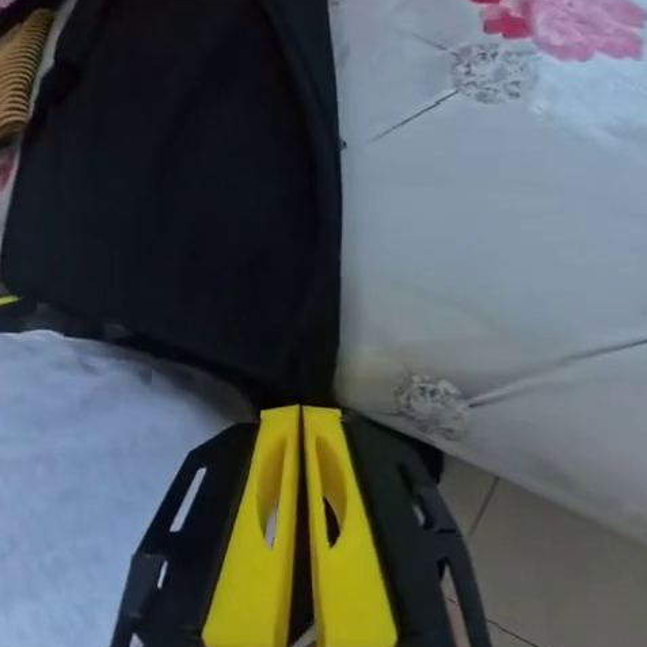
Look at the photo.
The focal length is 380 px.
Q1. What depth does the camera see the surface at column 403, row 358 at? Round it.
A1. Approximately 6 in

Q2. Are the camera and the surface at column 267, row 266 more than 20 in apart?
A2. No

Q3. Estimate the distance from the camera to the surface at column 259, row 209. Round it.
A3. Approximately 7 in

